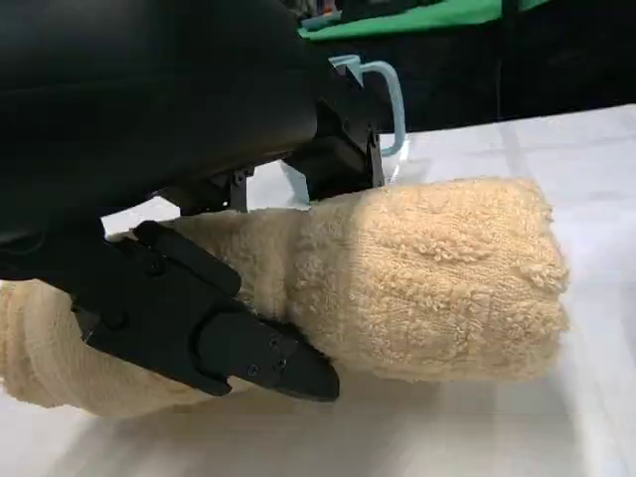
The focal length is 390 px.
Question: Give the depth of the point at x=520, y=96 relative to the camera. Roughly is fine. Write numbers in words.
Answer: Six hundred fifty-eight millimetres.

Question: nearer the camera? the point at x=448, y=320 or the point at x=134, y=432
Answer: The point at x=448, y=320.

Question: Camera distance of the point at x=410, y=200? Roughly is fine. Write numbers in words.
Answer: One hundred twelve millimetres.

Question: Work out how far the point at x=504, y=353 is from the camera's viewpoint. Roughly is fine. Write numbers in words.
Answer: Ninety-eight millimetres.

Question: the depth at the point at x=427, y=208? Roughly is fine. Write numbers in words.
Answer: One hundred eight millimetres.

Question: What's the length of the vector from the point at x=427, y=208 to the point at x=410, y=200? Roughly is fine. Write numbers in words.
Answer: Six millimetres.

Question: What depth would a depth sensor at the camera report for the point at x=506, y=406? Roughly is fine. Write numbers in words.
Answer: One hundred thirty millimetres.

